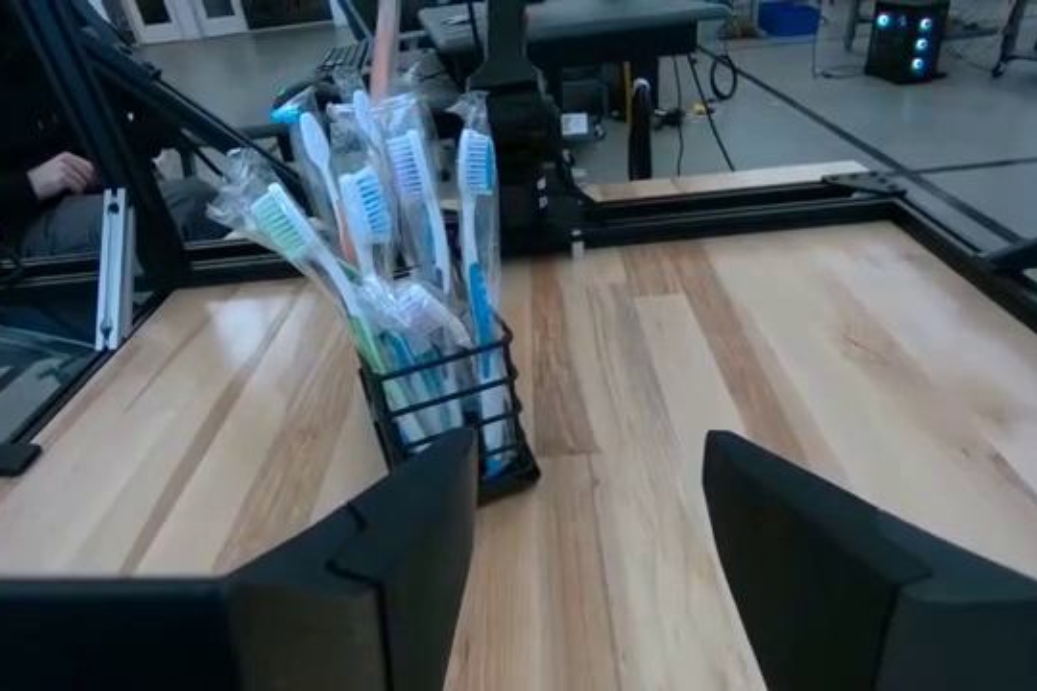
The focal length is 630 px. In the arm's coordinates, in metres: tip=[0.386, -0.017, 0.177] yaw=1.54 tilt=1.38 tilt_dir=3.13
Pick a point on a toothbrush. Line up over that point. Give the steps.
Toothbrush: pixel (479, 179)
Going straight down, the gripper lands: below the image
Gap right in the image ≈ -0.038 m
Gap up in the image ≈ 0.221 m
Image right, in the arm's axes = (cos(yaw), sin(yaw)) = (cos(1.54), sin(1.54)) = (0.031, 1.000)
Image up, in the arm's axes = (-sin(yaw), cos(yaw)) = (-1.000, 0.031)
Move = gap right × image right + gap up × image up = -0.038 × (0.031, 1.000) + 0.221 × (-1.000, 0.031) = (-0.222, -0.031) m
Goal = tip + move = (0.386, -0.017) + (-0.222, -0.031) = (0.164, -0.048) m
Length of the move = √((-0.222)² + (-0.031)²) = 0.224 m
Lined up already (within 0.02 m)? 0.224 ≥ 0.02, so no
